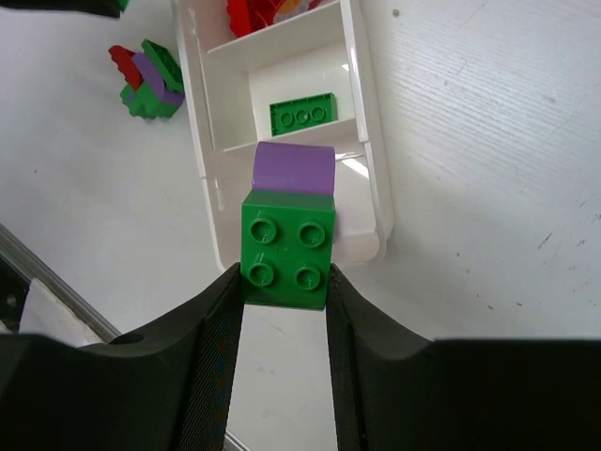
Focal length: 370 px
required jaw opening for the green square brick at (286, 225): 3.1 centimetres
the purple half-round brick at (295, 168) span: 3.1 centimetres
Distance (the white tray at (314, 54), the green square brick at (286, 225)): 27.5 centimetres
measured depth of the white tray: 34.5 centimetres
